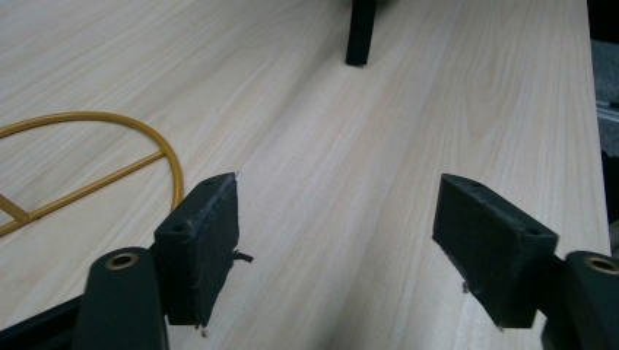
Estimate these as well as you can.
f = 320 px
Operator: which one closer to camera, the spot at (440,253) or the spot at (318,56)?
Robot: spot at (440,253)
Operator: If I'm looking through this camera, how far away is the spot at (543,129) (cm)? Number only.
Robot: 20
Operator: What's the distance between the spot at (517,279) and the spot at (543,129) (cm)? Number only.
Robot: 18
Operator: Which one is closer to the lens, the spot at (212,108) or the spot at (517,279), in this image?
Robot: spot at (517,279)
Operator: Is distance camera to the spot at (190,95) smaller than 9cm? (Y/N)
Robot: N
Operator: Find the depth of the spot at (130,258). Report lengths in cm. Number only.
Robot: 7
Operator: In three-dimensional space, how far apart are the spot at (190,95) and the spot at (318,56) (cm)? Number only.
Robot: 10
